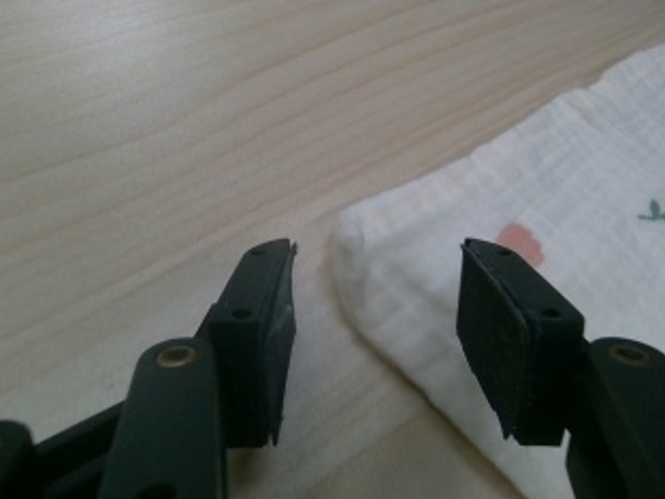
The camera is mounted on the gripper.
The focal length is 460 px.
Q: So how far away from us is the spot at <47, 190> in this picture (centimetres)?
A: 11.5 centimetres
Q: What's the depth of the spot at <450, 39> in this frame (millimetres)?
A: 182 millimetres
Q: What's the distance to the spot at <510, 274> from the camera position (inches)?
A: 3.3 inches
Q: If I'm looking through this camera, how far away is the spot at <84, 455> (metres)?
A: 0.063 metres
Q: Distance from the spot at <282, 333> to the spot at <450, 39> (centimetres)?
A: 15.0 centimetres
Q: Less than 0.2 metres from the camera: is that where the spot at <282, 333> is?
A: yes
